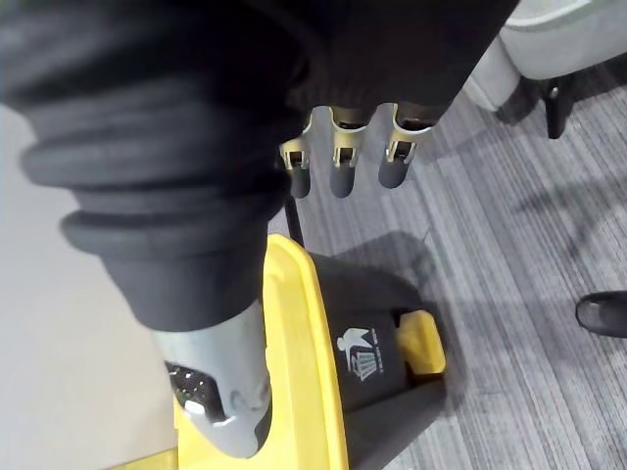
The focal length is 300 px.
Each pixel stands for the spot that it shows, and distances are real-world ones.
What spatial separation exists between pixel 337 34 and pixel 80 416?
21.94 inches

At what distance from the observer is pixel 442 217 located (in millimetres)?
641

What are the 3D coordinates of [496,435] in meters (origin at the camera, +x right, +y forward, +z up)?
(0.346, 0.525, -0.340)

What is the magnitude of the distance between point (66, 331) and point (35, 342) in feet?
0.120

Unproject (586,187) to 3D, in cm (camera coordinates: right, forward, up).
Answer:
(47.3, 48.7, 9.8)

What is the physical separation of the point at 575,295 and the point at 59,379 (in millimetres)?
801

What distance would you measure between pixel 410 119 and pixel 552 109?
538mm

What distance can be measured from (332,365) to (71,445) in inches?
14.95

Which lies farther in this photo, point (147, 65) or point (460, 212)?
point (460, 212)

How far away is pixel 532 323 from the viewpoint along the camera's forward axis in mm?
512

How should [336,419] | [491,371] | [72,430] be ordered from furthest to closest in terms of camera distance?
[491,371] > [72,430] > [336,419]

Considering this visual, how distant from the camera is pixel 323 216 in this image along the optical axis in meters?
0.884

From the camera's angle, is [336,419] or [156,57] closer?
[156,57]

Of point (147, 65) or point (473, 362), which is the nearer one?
point (147, 65)

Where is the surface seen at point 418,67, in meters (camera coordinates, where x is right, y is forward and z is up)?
(0.026, 0.068, 0.041)

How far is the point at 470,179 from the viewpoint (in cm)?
61.0

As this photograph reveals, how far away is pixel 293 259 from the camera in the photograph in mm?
369

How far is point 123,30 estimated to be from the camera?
0.032 metres

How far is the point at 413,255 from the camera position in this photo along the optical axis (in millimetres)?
675

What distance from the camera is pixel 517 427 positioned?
506 mm

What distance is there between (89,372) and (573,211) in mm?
817

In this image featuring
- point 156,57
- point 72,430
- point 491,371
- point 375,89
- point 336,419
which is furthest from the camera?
point 491,371

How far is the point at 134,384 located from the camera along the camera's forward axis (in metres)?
0.472
